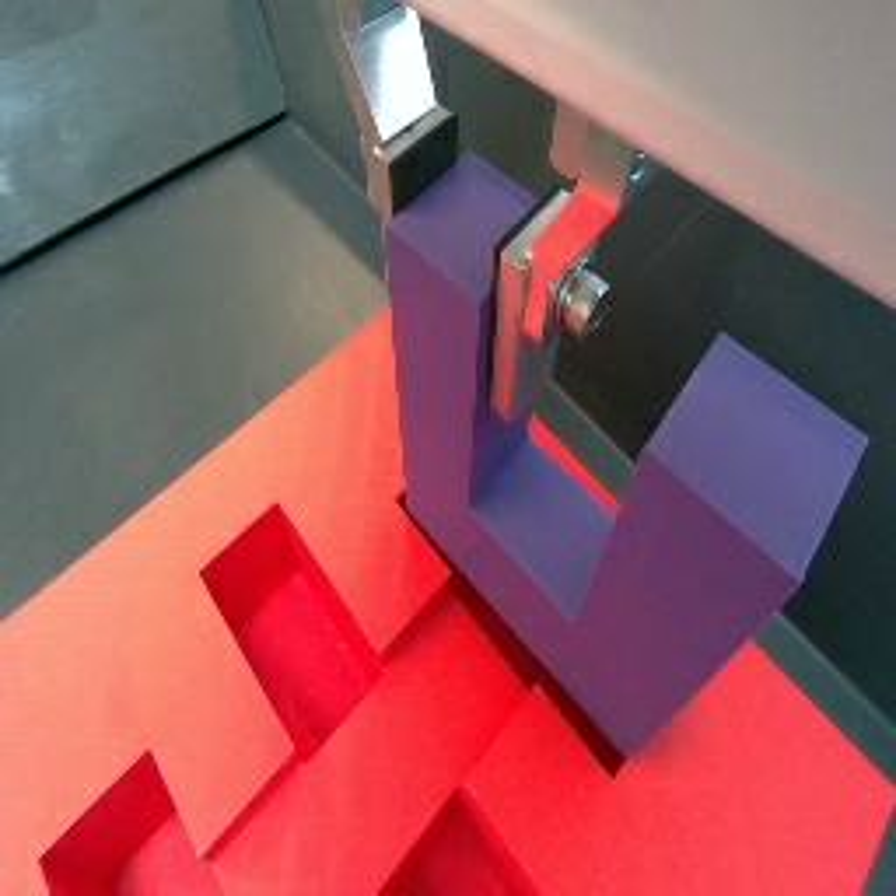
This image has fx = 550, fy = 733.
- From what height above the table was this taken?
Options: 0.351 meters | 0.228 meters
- 0.228 meters
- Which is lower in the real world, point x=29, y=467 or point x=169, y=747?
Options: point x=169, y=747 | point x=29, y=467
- point x=29, y=467
